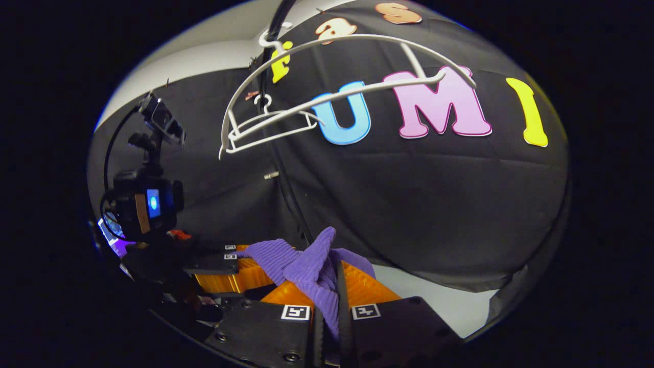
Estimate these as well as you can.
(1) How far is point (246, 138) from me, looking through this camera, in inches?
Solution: Around 37.8in
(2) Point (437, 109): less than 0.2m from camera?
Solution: No
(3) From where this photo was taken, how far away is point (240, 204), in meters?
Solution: Around 1.026m
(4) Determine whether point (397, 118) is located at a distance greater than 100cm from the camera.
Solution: No
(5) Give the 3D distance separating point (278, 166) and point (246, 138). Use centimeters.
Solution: Around 32.0cm
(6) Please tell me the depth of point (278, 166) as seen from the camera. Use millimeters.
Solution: Around 1053mm
